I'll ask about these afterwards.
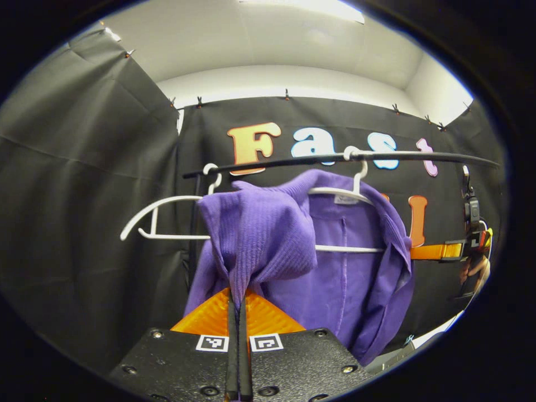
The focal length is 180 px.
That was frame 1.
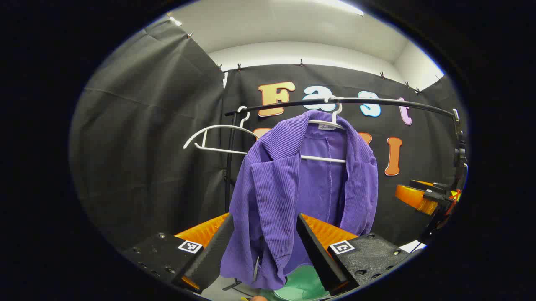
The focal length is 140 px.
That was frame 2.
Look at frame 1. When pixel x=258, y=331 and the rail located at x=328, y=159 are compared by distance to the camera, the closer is pixel x=258, y=331.
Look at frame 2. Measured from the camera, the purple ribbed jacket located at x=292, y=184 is 22.7 cm away.
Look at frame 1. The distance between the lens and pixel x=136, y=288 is 45.6 cm.
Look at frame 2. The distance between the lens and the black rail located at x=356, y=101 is 27.4 cm.
